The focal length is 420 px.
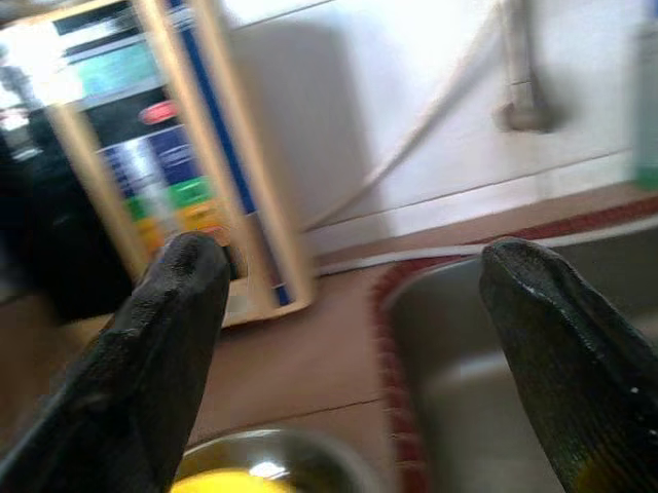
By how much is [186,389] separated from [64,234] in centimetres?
32.4

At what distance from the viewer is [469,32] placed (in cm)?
43.8

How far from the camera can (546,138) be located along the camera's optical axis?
18.94 inches

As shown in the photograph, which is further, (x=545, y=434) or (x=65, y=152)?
(x=65, y=152)

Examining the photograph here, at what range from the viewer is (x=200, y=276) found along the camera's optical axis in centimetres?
8.0

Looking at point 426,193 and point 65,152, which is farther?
point 426,193

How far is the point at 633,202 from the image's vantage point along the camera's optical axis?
445mm

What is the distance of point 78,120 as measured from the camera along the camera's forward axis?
30.3 cm

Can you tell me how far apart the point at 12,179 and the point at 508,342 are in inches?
14.73

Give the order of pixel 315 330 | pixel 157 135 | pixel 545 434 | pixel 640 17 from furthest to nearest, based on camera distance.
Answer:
pixel 640 17, pixel 315 330, pixel 157 135, pixel 545 434

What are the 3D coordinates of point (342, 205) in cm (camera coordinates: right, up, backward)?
(1.4, 5.2, -50.0)

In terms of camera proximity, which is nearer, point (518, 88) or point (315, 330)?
point (315, 330)

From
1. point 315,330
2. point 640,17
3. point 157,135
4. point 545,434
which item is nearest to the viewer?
point 545,434

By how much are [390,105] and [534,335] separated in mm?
428

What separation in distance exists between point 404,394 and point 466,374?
0.669 feet

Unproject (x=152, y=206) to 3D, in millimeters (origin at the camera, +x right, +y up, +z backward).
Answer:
(-142, 34, -326)

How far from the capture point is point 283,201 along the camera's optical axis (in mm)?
351

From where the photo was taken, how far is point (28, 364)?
1.010 ft

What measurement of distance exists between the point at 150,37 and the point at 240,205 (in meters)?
0.134

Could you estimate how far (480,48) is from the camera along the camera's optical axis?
0.442m

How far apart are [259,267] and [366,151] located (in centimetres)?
21.1

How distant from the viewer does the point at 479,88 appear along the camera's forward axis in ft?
1.501

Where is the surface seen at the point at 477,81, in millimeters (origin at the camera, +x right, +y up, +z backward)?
(163, 187, -455)
